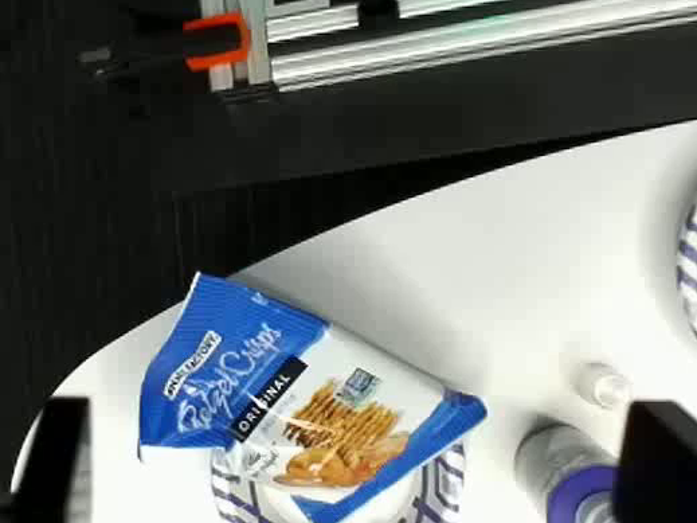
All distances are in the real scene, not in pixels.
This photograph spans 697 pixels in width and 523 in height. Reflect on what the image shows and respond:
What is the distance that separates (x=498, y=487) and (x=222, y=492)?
6.65 inches

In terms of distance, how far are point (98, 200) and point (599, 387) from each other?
1.001m

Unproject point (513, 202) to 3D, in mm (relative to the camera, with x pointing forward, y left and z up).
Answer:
(625, -96, 35)

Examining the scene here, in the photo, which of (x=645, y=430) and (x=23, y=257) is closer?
(x=645, y=430)

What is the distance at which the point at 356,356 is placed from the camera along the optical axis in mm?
540

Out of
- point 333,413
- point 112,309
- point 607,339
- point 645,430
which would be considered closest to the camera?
point 645,430

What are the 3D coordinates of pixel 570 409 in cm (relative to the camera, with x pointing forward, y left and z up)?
(62.1, -13.0, -9.0)

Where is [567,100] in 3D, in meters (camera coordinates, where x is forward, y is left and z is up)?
(0.628, -0.126, 0.095)

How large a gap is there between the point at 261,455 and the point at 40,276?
984mm

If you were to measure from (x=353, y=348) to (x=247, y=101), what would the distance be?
183mm

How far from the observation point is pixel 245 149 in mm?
635

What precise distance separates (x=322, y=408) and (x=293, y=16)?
233 mm

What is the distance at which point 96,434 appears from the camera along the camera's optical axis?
0.619m

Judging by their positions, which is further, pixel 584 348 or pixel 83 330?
pixel 83 330

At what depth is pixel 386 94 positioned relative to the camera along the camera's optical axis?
24.87 inches

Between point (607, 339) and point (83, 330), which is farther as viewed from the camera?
point (83, 330)

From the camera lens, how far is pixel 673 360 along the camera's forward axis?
61.7cm

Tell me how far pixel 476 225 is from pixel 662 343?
0.127 m

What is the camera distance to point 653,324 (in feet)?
2.029

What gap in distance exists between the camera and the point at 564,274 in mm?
622

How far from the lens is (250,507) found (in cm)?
60.1

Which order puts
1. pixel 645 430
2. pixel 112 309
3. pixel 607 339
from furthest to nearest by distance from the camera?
pixel 112 309 → pixel 607 339 → pixel 645 430

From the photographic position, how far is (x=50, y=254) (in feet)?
4.778
